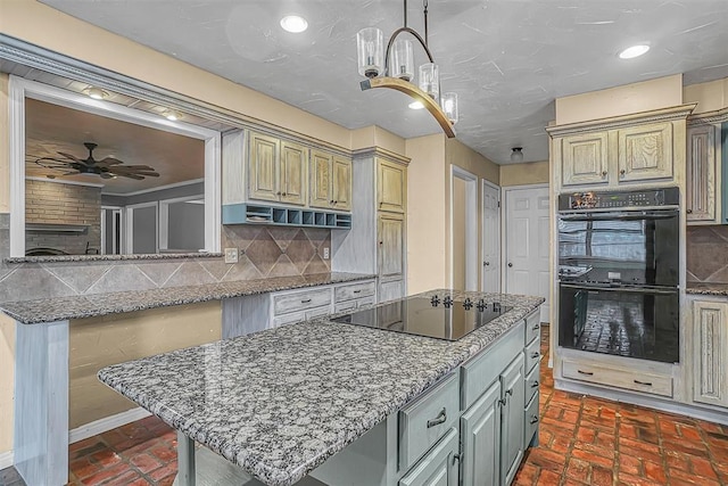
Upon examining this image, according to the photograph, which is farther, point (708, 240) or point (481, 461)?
point (708, 240)

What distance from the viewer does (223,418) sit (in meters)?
0.76

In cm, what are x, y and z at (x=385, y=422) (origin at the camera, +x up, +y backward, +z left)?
(-43, -91, -5)

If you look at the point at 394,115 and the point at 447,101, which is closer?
the point at 447,101

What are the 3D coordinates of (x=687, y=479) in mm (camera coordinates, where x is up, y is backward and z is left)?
(-1234, -1967, -1688)

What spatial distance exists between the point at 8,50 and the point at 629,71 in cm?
374

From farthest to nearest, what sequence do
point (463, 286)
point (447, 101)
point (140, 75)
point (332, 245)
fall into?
point (463, 286), point (332, 245), point (140, 75), point (447, 101)

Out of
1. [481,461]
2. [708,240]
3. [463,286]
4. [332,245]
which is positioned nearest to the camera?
[481,461]

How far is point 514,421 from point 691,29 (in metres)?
2.43

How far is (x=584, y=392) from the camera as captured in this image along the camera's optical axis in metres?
3.08

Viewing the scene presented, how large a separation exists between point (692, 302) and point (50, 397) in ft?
12.8

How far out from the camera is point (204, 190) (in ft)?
10.3

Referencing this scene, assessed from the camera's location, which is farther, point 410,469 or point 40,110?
point 40,110

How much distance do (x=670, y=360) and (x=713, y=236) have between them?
1.11 metres

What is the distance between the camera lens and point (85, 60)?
6.88 ft

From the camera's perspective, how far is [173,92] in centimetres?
249

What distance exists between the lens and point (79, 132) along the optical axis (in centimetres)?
264

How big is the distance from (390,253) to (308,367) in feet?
10.0

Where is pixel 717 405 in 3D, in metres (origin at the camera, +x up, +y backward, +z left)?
(-1.12, -2.59, -2.43)

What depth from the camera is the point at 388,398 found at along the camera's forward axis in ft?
2.81

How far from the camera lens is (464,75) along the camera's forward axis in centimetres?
278

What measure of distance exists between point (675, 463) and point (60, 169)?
4304mm

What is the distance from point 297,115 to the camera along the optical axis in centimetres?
347
